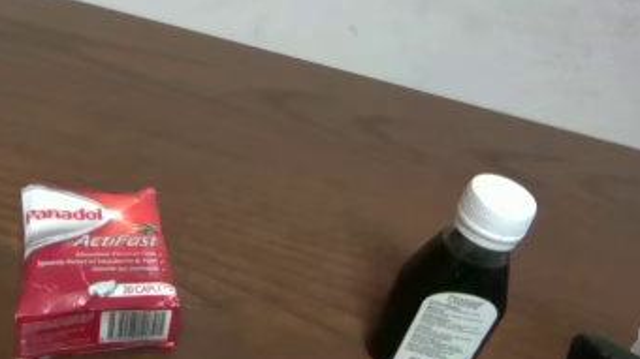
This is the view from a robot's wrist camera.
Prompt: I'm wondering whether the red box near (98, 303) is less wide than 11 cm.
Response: Yep

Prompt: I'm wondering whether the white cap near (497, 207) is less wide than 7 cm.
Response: Yep

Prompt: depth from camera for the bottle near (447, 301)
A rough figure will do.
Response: Approximately 28 cm

